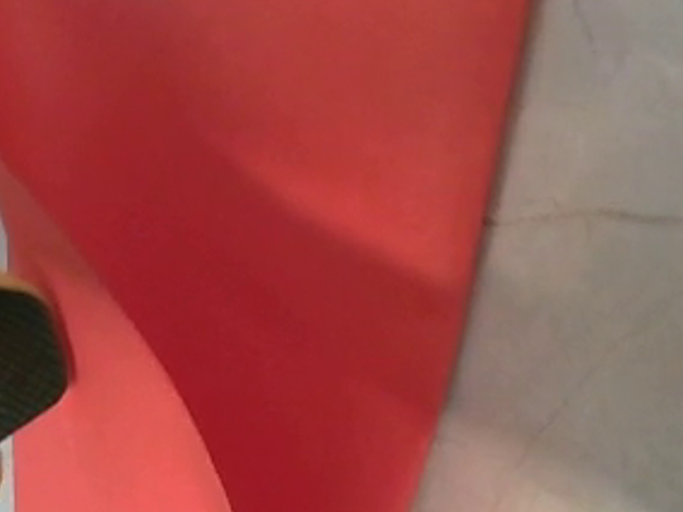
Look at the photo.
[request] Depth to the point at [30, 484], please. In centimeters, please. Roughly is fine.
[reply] Estimated at 18 centimeters.
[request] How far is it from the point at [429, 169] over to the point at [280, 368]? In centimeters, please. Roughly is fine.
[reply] I get 4 centimeters.
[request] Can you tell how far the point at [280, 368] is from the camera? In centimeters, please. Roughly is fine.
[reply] It's roughly 13 centimeters from the lens.
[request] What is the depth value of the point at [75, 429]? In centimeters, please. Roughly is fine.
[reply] 16 centimeters.
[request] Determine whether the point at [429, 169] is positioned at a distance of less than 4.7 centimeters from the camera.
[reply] no
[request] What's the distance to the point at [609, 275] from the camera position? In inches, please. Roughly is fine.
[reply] The camera is 4 inches from the point at [609, 275].
